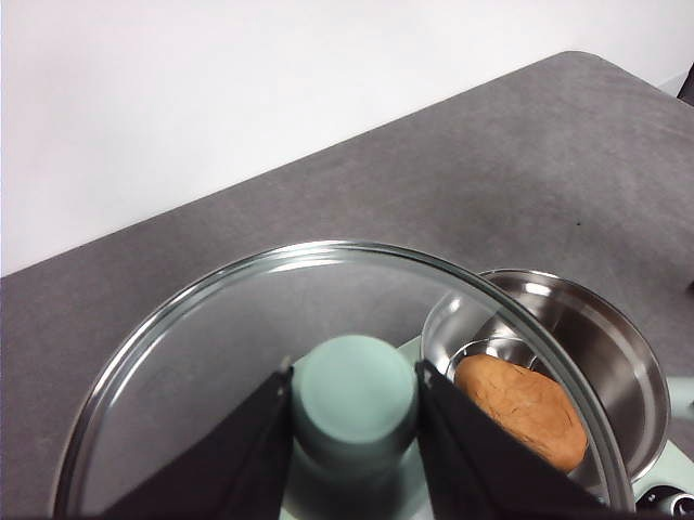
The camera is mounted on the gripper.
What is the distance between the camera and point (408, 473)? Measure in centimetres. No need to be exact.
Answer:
about 12 cm
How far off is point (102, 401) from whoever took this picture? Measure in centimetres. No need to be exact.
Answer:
about 15 cm
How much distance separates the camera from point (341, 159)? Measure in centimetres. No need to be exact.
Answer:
about 66 cm
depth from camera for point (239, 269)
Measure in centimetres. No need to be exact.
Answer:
about 18 cm
